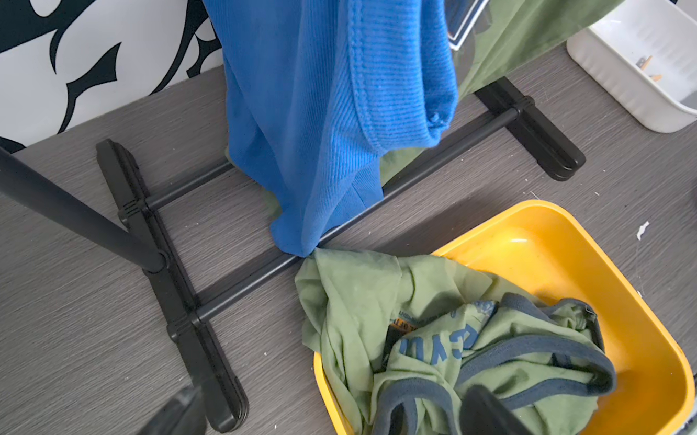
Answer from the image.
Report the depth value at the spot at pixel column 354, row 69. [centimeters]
The spot at pixel column 354, row 69 sits about 14.2 centimeters away.
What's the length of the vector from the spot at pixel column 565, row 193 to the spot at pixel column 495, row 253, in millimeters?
Roughly 156 millimeters in a straight line.
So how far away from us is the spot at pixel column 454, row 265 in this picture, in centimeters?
I'd say 43.0 centimeters.
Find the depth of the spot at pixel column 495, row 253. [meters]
Looks like 0.486 meters.
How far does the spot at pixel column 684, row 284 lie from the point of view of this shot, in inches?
The camera is 19.8 inches from the spot at pixel column 684, row 284.
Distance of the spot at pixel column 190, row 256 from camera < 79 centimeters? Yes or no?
yes
